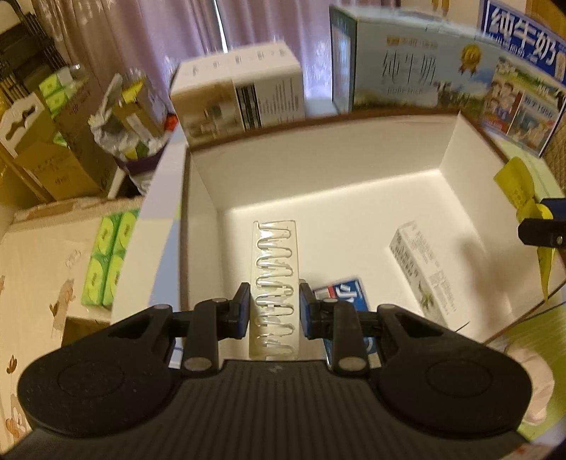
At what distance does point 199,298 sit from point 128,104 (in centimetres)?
81.3

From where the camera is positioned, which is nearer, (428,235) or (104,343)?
(104,343)

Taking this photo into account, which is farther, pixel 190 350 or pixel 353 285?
pixel 353 285

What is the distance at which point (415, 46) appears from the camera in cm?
26.1

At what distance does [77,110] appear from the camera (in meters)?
0.699

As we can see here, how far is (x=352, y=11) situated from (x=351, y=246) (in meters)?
0.316

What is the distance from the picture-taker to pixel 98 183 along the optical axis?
83.6 centimetres

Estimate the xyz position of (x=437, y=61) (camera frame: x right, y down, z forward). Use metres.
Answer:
(0.236, -0.239, 0.275)

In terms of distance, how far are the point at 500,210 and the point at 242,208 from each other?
333mm

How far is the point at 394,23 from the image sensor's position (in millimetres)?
237

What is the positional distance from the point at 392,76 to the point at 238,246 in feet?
1.037

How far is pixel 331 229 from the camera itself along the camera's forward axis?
0.315 metres

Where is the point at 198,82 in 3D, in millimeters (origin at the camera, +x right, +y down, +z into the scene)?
(-104, -193, 309)

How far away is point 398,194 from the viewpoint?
0.332 metres

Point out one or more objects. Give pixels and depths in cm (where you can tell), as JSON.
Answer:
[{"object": "open brown box", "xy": [318, 149], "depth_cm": 28.6}, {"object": "white carton", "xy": [420, 268], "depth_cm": 23.2}, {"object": "blue carton", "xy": [345, 293]}]

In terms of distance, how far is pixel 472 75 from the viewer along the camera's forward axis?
287 mm

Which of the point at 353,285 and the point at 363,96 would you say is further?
the point at 363,96

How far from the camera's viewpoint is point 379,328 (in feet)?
0.287
